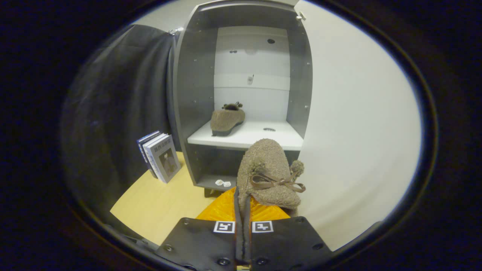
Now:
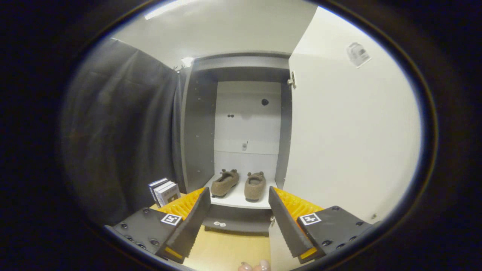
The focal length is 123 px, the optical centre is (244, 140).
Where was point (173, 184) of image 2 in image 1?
[166, 136]
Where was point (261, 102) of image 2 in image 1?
[267, 41]
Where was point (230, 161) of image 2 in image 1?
[233, 97]
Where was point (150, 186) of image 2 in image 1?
[139, 142]
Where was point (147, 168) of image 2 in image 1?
[139, 128]
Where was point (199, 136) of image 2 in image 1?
[197, 62]
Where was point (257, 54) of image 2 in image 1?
out of view
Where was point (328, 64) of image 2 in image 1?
out of view
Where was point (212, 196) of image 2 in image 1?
[212, 134]
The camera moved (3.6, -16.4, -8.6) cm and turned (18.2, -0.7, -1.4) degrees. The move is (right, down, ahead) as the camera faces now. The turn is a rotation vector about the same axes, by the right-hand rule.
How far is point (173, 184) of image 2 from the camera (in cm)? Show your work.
Match in image 1: (166, 136)
Lens distortion: too large to triangulate
Depth ≈ 61.2 cm
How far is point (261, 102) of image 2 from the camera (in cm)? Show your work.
Match in image 1: (267, 41)
Lens distortion: too large to triangulate
Depth ≈ 61.4 cm
